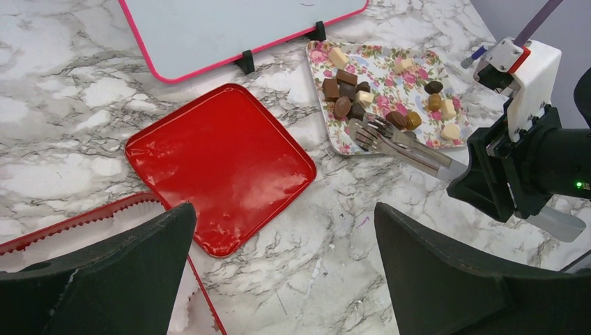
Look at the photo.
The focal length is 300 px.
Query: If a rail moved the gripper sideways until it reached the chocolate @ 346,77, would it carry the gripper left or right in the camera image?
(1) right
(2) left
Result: (1)
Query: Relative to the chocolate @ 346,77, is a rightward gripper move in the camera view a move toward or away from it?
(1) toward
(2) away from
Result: (1)
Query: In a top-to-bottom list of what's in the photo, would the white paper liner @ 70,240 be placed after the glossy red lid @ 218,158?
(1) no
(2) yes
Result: (2)
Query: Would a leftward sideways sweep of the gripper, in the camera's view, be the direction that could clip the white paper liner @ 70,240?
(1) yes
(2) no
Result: (1)
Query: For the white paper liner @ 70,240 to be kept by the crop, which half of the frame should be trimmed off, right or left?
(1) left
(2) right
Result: (2)
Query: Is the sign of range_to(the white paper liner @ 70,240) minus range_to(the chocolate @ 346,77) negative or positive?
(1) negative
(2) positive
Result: (1)
